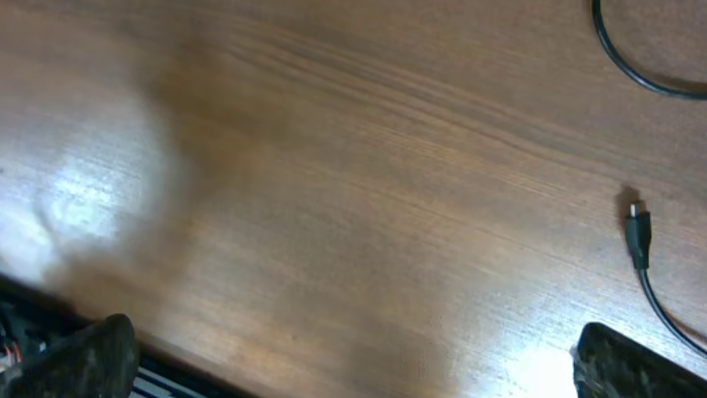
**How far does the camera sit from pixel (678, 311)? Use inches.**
14 inches

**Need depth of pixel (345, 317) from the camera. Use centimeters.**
42 centimeters

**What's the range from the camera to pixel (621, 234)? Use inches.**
14 inches

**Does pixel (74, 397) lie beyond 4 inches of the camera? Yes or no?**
no

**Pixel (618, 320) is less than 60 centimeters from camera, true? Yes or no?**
yes

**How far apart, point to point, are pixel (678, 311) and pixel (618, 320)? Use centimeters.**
4 centimeters

